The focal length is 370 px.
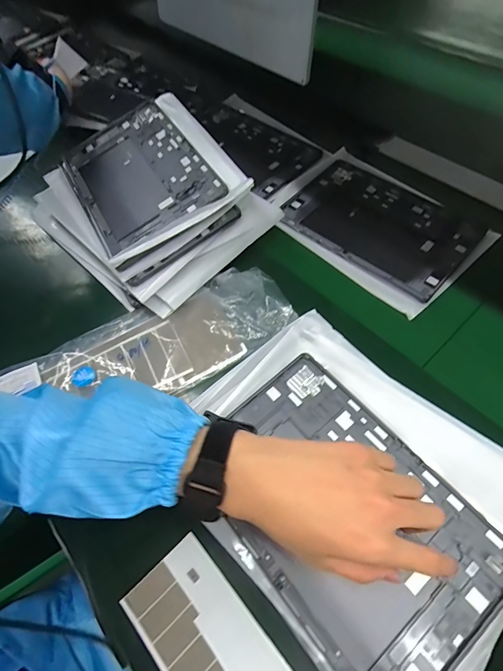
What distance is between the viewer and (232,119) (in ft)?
2.267

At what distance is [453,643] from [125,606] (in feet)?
0.879

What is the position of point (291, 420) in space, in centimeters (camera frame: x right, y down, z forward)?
(4.0, 8.5, 36.7)

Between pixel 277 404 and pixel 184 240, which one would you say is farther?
pixel 184 240

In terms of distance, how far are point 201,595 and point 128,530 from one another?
8.7 cm

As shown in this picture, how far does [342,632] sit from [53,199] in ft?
2.091

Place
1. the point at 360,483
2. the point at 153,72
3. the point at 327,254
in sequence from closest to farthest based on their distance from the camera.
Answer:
the point at 360,483 < the point at 327,254 < the point at 153,72

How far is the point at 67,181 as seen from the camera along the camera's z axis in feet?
1.830

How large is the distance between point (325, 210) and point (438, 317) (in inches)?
8.99

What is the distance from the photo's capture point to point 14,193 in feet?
1.907

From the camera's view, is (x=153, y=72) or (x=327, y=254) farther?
(x=153, y=72)

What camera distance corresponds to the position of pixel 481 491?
0.319m

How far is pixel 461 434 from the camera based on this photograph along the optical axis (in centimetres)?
34.0

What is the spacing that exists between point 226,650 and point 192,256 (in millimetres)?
397

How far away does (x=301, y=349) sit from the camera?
40.3cm

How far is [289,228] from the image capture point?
1.673ft

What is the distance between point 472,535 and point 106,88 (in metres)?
0.878

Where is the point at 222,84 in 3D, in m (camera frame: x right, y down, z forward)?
(-0.061, -0.523, 0.770)

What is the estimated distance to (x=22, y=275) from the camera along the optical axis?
569 mm

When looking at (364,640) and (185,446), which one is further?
(364,640)

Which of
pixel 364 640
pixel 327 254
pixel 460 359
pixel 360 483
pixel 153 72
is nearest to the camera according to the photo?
pixel 360 483

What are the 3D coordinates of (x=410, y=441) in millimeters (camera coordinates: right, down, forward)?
(148, 98, 343)

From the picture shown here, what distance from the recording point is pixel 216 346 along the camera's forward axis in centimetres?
44.1
